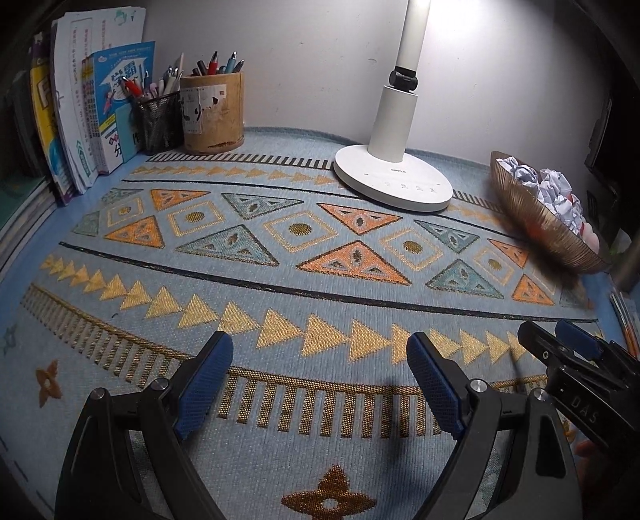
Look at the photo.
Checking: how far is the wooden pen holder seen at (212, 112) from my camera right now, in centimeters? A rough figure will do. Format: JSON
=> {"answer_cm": 26}
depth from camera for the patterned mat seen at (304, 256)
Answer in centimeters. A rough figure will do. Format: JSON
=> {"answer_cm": 18}
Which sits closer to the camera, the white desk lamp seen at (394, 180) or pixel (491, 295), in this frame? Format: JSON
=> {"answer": "pixel (491, 295)"}
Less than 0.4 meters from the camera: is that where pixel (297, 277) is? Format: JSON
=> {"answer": true}
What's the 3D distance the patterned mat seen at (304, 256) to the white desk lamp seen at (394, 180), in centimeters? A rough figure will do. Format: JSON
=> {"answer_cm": 15}
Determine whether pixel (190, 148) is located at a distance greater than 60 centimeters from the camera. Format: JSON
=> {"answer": false}
